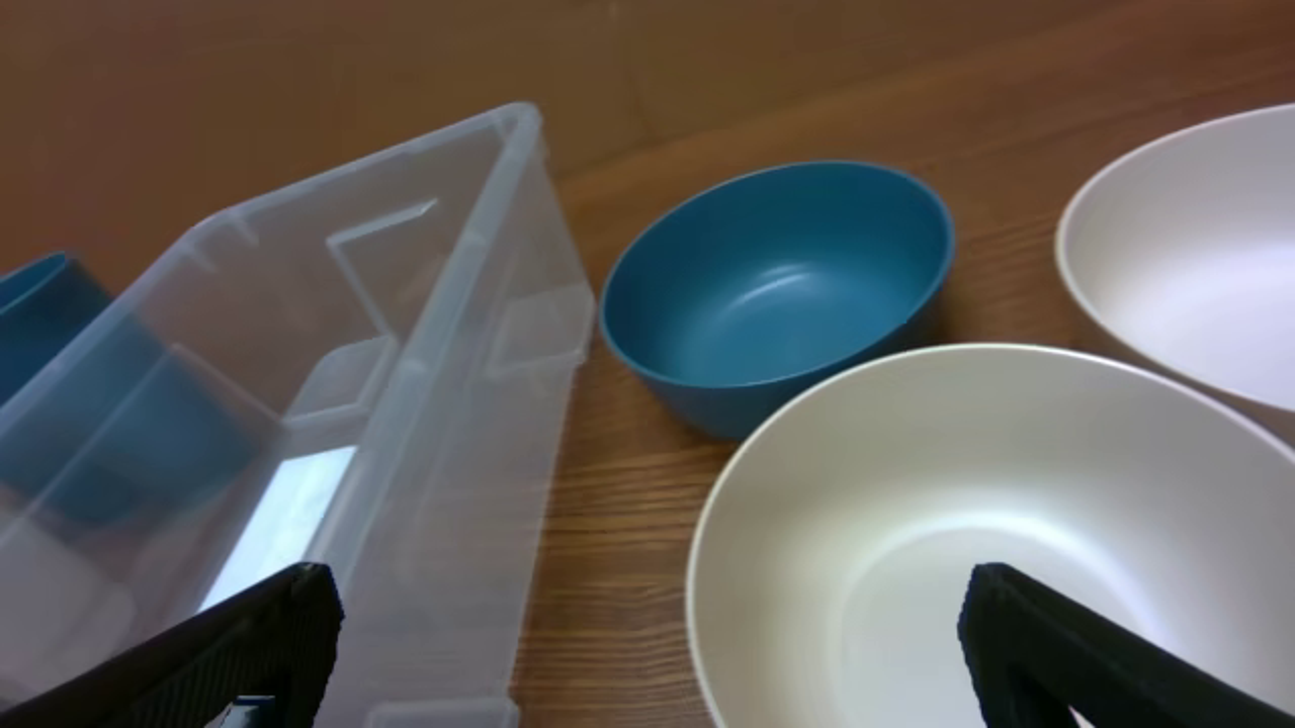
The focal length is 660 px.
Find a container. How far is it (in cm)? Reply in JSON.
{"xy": [367, 306], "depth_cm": 49.4}
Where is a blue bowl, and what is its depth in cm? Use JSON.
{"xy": [775, 284], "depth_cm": 38.5}
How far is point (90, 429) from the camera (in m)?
0.36
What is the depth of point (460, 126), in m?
0.41
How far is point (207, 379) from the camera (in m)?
0.43
